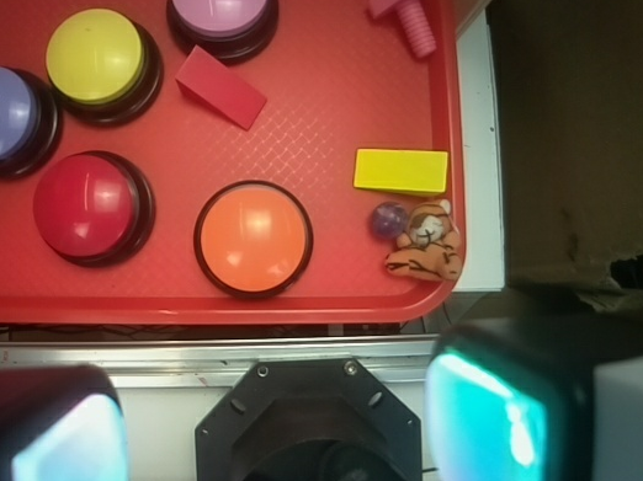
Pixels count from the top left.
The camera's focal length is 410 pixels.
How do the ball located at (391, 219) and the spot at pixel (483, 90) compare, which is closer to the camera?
ball located at (391, 219)
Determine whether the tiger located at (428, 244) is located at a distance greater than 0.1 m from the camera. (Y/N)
Y
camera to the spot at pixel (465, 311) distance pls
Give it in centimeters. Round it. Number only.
34
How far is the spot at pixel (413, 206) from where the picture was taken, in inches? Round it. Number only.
13
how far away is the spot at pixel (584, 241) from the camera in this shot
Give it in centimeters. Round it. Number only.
33
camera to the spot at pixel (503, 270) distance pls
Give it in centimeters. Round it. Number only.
33
